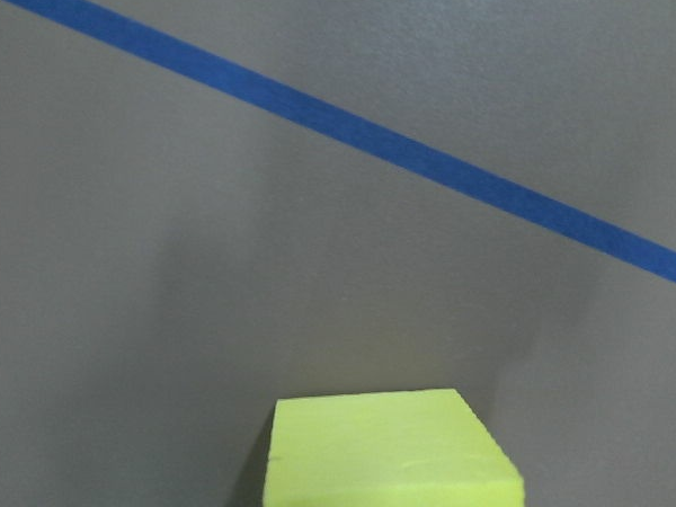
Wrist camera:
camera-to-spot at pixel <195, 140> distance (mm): 172
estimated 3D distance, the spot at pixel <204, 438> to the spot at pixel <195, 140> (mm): 103
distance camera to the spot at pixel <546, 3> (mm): 172
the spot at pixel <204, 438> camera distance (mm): 184
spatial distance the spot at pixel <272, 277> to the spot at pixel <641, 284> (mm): 132
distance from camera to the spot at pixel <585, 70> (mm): 175
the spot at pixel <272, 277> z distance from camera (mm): 178
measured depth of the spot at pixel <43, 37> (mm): 166
